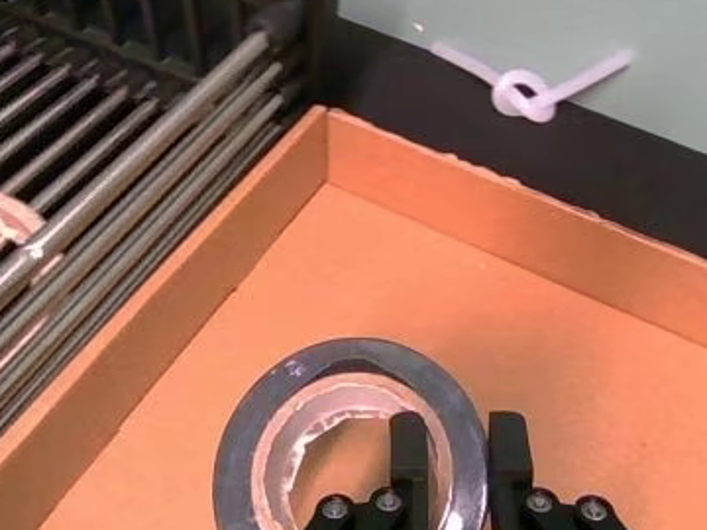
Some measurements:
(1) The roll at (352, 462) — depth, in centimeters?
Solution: 25.2 cm
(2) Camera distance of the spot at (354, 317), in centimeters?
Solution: 28.6 cm
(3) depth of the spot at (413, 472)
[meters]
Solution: 0.164 m
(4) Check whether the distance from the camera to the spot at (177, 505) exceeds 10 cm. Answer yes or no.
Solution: yes
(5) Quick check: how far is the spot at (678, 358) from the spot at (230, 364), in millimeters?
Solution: 160 mm
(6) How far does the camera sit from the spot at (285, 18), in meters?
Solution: 0.268 m
